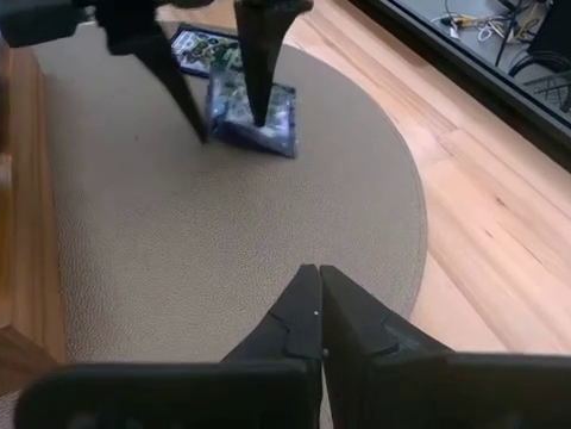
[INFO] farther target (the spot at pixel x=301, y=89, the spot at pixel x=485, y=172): The spot at pixel x=301, y=89
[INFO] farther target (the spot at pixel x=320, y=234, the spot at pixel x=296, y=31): The spot at pixel x=296, y=31
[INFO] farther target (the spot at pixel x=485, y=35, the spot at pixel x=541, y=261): The spot at pixel x=485, y=35
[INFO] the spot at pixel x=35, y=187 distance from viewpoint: 19.0 cm
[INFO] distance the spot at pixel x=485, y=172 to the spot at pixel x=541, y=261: 6.9 cm
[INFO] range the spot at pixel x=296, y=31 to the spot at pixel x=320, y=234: 23.4 cm
